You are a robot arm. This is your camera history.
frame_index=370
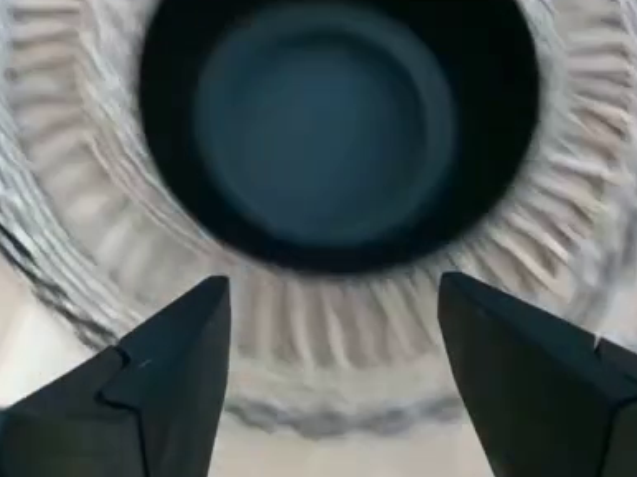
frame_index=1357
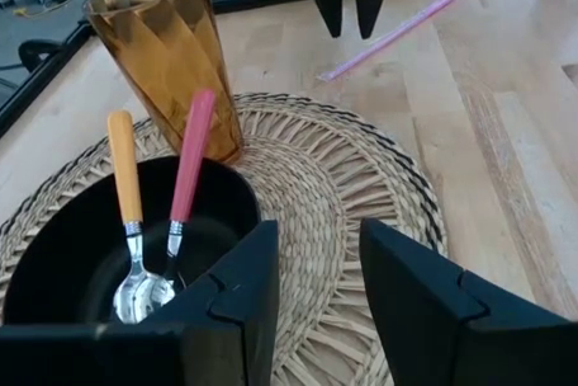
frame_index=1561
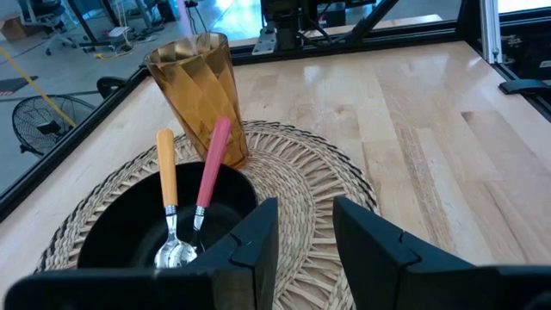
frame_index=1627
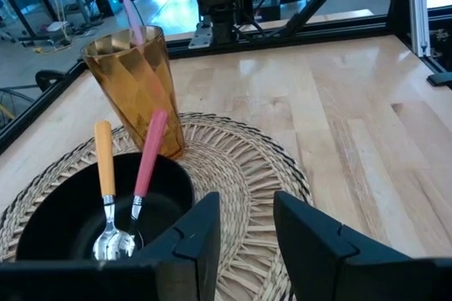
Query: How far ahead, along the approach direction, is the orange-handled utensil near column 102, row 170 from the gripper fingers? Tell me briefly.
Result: About 162 mm.
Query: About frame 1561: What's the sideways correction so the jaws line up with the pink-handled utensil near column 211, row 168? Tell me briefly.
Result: Approximately 78 mm to the left.
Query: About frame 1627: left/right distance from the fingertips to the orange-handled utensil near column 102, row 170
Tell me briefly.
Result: Should be 133 mm to the left.
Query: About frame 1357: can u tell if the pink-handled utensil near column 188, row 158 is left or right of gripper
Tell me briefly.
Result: Left for the pink-handled utensil near column 188, row 158.
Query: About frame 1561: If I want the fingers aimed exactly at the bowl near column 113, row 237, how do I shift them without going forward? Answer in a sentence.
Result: The offset is 171 mm to the left and 109 mm down.
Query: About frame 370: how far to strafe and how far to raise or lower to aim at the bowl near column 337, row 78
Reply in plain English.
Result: Needs 17 mm to the right and 21 mm up to point at the bowl near column 337, row 78.
